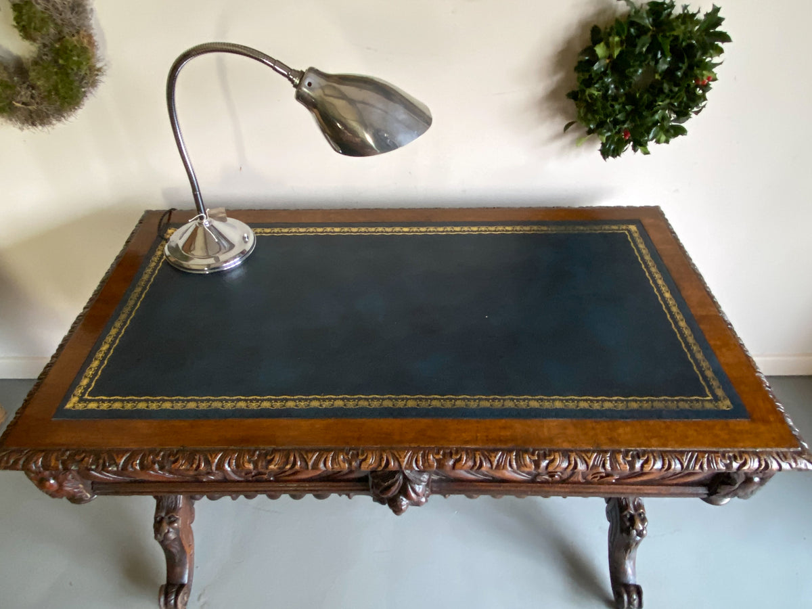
[request] Not the pixel distance, the real one: how far is the dark leather desktop inset at pixel <413, 329> from the round chrome lamp base at pixel <210, 245>, in centimetres?
[reply] About 47 centimetres apart.
[request] how long the dark leather desktop inset at pixel <413, 329> in real life
Report lengths in centimetres.
[reply] 110 centimetres end to end.
[request] Can u tell how long the round chrome lamp base at pixel <210, 245> is
Report lengths in centimetres.
[reply] Around 19 centimetres long.
